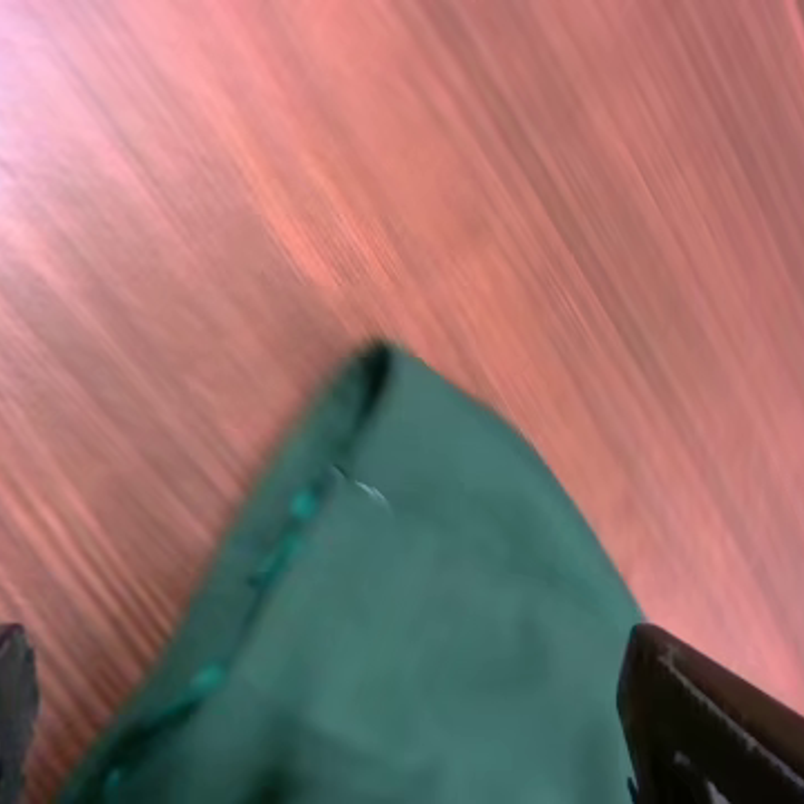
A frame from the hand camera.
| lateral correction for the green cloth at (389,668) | right |
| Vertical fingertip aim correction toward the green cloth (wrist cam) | down |
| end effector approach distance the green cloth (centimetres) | 15.5 |
